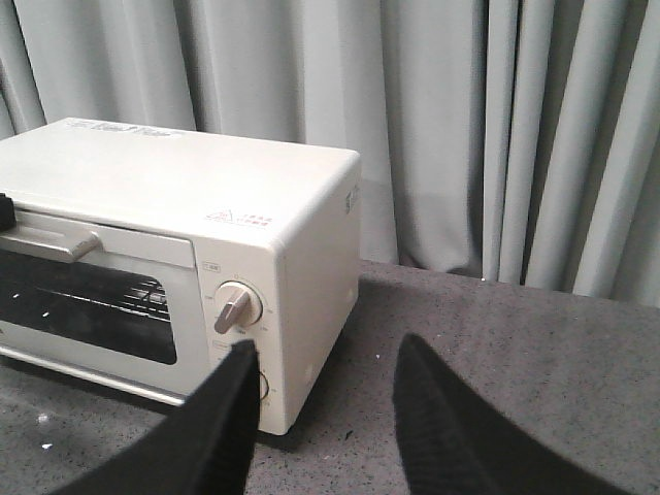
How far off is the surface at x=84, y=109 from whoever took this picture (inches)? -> ~30 inches
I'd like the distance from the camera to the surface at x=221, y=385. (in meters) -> ~0.09 meters
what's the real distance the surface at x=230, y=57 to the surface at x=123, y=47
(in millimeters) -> ~187 millimeters
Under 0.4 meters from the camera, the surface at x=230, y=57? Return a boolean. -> False
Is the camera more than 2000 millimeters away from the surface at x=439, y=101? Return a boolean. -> False
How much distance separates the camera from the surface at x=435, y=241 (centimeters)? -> ~71 centimeters
